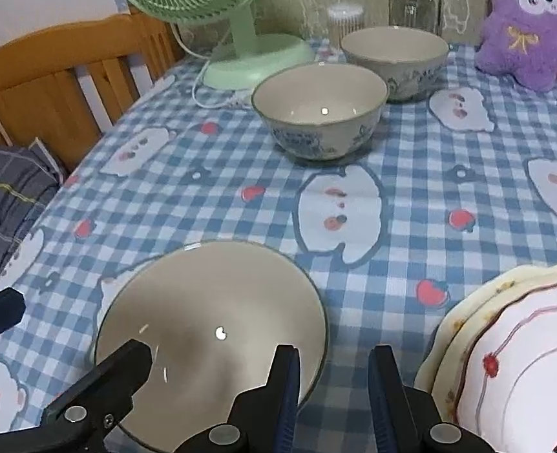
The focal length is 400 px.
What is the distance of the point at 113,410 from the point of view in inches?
4.25

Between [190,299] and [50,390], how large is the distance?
0.164m

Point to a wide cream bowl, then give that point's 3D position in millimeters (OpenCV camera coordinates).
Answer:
(212, 305), at (-39, 46, 229)

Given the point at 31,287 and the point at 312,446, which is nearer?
the point at 312,446

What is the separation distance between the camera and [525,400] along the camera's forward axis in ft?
0.577

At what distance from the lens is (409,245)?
30.0cm

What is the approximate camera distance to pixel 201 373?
0.700 ft

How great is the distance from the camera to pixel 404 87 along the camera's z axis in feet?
1.340

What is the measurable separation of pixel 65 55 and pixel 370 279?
815 mm

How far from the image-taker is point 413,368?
0.233m

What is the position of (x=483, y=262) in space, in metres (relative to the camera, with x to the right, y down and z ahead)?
(0.157, 0.026, 0.276)

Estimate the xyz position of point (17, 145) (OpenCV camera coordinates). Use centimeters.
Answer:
(-77.9, -25.2, 98.0)

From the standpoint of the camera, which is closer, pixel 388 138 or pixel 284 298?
pixel 284 298

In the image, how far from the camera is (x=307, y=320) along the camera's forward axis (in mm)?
197

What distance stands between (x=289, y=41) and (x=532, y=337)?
546 mm

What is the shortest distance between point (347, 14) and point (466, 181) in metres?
0.328

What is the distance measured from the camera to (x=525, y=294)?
0.197m
